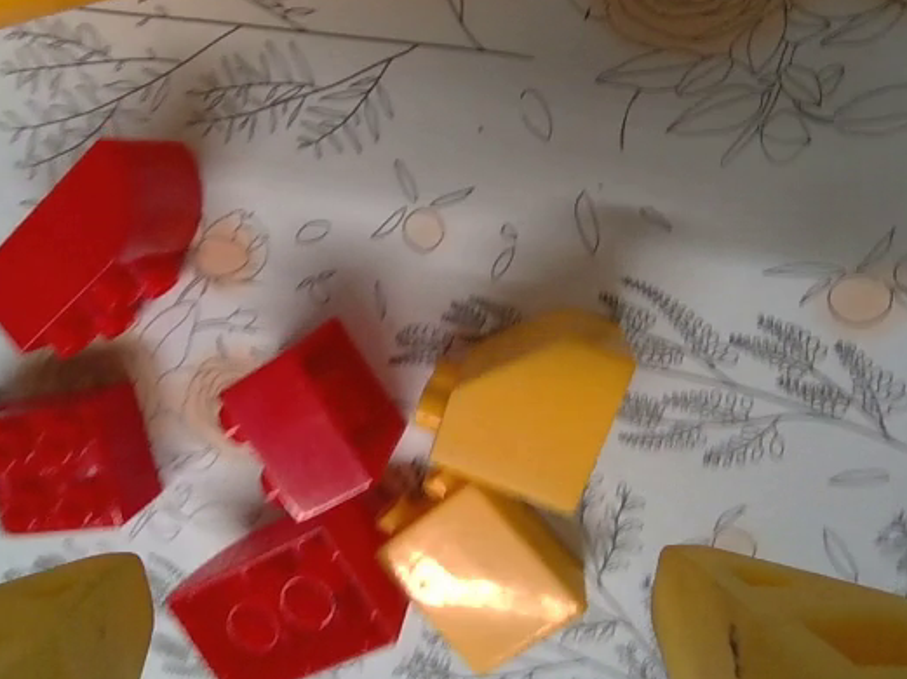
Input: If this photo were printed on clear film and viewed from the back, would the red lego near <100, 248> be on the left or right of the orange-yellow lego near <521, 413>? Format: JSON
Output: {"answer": "right"}
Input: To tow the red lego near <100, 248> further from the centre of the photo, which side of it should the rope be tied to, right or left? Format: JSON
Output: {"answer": "left"}
